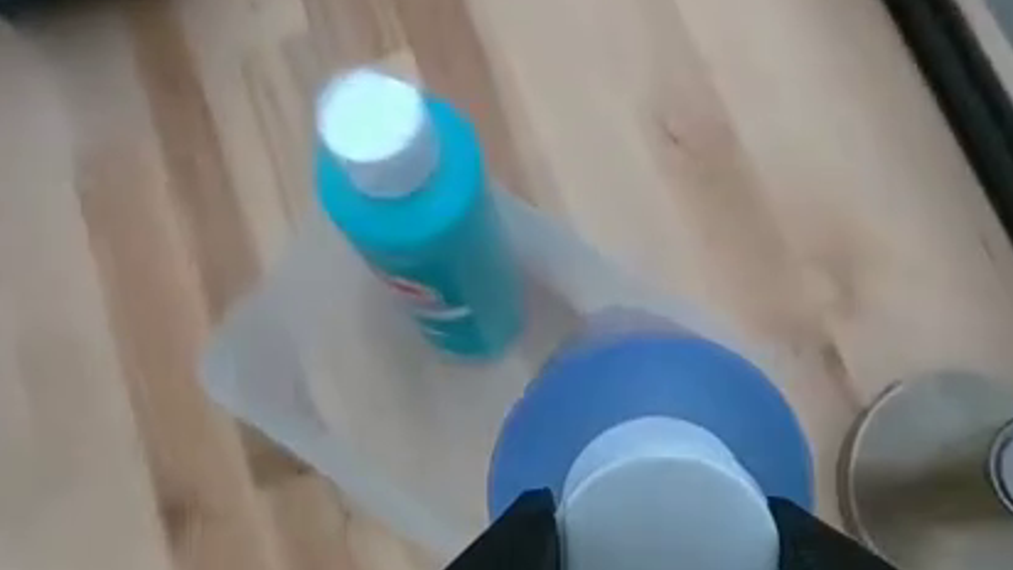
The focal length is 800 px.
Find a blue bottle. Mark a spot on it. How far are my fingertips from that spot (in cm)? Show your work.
Where the fingertips would meet: pixel (662, 527), depth ≈ 10.9 cm
Blue bottle: pixel (399, 165), depth ≈ 20.7 cm
Ahead = object depth − fingertip depth = 20.7 − 10.9 = 9.8 cm
Right of the fingertips ≈ -5.9 cm
Down from the fingertips ≈ -7.7 cm
Distance = √(ahead² + right² + down²) = √(9.8² + (-5.9)² + (-7.7)²) = 13.8 cm
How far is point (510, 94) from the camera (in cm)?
38.8
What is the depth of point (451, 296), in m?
0.268
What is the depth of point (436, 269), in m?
0.243
